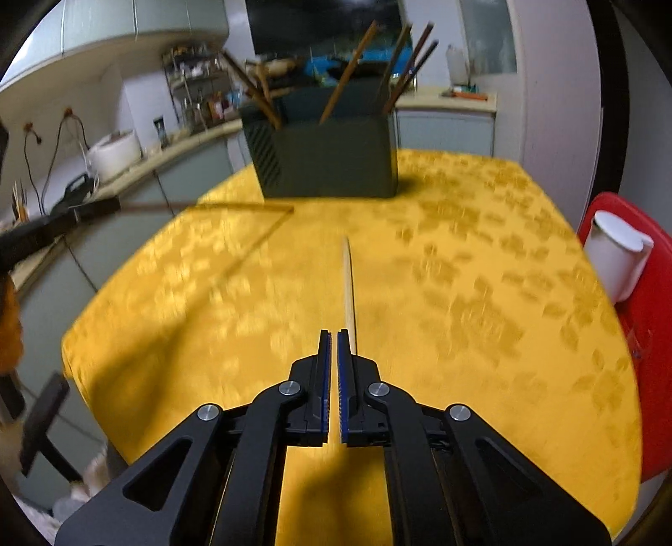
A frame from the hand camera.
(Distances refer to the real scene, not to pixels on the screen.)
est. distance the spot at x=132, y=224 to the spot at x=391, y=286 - 89 cm.
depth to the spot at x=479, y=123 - 73 cm.
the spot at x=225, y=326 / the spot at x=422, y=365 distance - 16 cm.
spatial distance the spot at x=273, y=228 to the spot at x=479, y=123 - 90 cm.
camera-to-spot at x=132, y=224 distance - 68 cm.
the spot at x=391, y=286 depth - 21 cm.
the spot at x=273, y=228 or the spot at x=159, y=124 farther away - The spot at x=159, y=124.
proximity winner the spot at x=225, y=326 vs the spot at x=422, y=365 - The spot at x=422, y=365.
